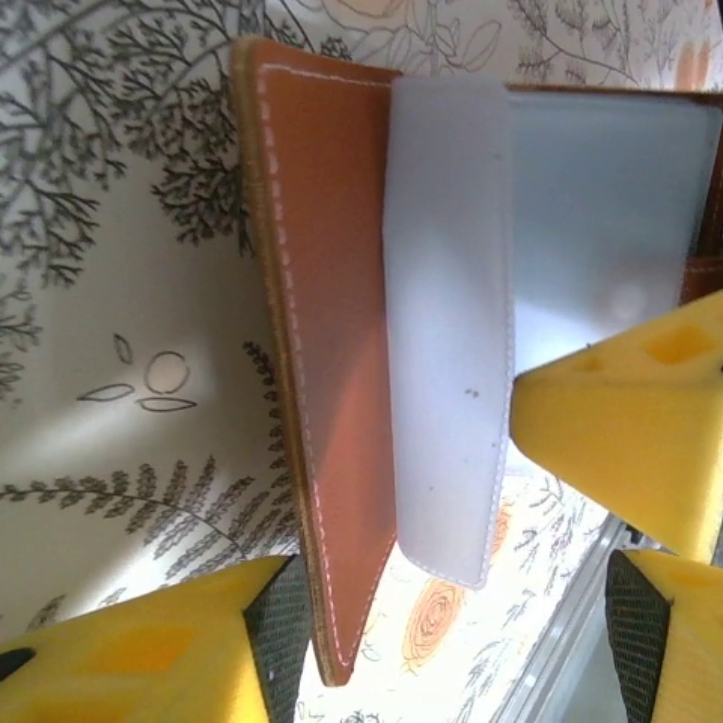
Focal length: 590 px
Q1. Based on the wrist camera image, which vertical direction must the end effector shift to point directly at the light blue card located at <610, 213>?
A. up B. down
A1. A.

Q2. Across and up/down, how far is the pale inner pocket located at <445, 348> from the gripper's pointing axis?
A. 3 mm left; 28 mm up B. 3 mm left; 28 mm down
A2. A.

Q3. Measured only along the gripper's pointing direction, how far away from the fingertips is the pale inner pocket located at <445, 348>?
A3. 1 inch

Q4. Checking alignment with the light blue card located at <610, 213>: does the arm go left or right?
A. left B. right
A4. B.

